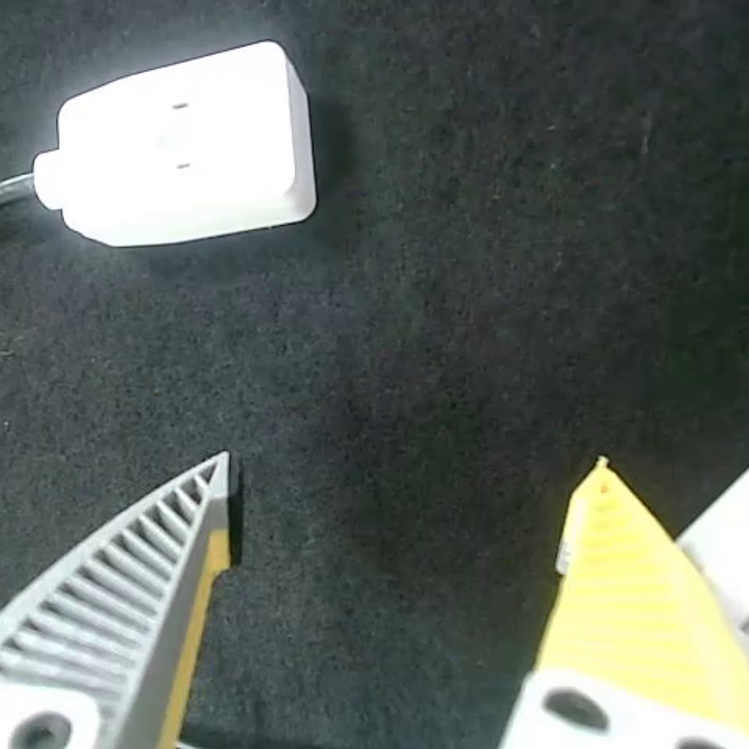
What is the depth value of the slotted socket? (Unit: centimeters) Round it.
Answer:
12
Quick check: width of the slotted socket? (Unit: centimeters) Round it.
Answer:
3
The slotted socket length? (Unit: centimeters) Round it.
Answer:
5
